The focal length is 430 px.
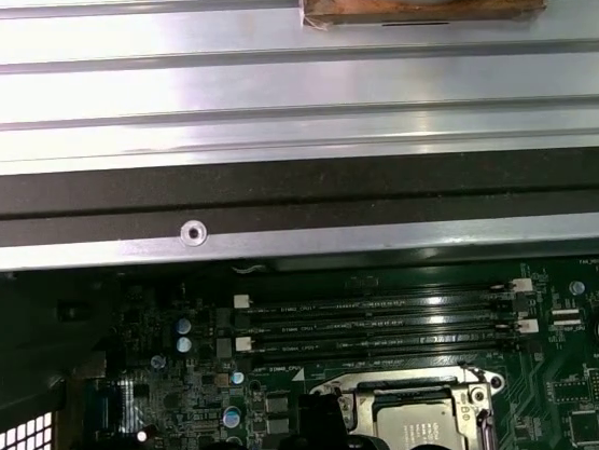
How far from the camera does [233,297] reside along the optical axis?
0.737 ft

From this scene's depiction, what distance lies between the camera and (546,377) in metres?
0.23

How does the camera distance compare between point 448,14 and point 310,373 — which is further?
point 448,14

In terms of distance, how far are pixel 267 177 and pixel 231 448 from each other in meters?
0.07

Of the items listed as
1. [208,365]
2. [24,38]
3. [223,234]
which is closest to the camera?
[223,234]

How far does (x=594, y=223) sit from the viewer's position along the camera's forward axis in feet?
0.28

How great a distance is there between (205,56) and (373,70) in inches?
4.25

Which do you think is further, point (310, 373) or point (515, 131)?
point (515, 131)

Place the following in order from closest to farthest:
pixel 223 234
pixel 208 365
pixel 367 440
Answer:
pixel 223 234
pixel 367 440
pixel 208 365

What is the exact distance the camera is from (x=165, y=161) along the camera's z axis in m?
0.26

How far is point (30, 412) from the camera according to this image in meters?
0.16

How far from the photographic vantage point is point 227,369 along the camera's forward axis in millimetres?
218

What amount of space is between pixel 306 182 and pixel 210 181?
18 millimetres

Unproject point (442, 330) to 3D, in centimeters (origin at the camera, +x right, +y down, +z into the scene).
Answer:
(7.5, 5.6, 22.5)

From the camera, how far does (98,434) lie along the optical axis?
7.95 inches

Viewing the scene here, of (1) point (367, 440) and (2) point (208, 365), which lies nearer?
(1) point (367, 440)

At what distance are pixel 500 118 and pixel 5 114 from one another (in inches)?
12.23

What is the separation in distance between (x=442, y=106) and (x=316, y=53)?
0.09m

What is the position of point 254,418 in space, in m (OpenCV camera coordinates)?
(-0.023, 0.099, 0.213)

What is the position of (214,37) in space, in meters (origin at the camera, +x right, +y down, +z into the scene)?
(-0.055, -0.121, 0.279)

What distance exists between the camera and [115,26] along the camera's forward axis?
27.7 cm

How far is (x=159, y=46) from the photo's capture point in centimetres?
27.6

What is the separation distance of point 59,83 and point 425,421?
0.29m
